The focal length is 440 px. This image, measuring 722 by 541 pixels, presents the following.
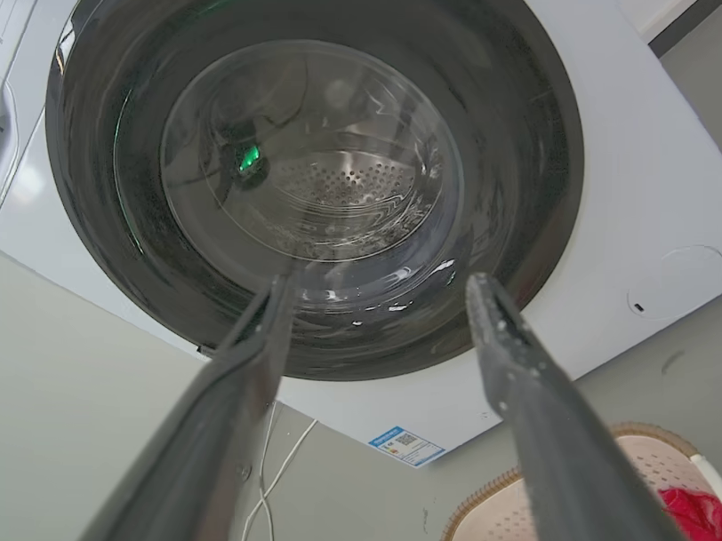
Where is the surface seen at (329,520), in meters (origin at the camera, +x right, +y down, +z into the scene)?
(-0.069, 0.540, 0.953)

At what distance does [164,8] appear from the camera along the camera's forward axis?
1.075 feet

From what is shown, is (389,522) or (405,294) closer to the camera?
(405,294)

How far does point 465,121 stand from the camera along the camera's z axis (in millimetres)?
378

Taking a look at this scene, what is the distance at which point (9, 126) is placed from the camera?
16.73 inches

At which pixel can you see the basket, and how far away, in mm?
(493,516), 510 mm

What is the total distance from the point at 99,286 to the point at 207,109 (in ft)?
0.871

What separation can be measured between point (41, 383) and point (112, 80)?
107.2 centimetres

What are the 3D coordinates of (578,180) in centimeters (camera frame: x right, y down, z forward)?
(19.2, -8.0, 38.0)

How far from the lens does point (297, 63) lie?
377 millimetres

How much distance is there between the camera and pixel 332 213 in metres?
0.505

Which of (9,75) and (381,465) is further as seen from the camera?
(381,465)

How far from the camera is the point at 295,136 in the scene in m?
0.449

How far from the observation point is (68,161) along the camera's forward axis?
1.352 feet

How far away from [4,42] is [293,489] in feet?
3.571

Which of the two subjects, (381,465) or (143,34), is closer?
(143,34)

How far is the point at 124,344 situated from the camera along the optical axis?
4.364 feet

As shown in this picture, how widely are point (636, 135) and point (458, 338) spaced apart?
0.279 m
